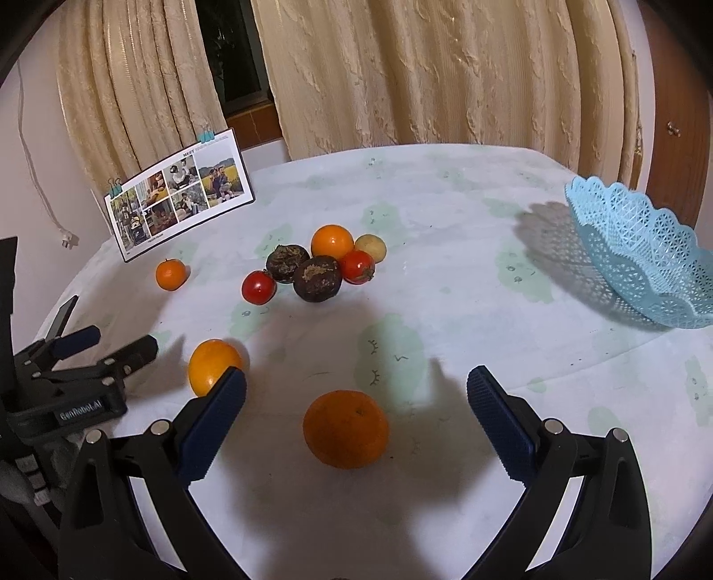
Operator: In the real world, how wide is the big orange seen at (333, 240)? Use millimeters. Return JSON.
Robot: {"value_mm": 36}
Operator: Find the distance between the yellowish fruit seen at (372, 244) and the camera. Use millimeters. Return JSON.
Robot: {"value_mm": 229}
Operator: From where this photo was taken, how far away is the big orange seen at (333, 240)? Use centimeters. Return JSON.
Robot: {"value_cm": 22.2}
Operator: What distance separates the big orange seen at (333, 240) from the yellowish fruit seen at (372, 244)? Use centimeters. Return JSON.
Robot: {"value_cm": 3.4}
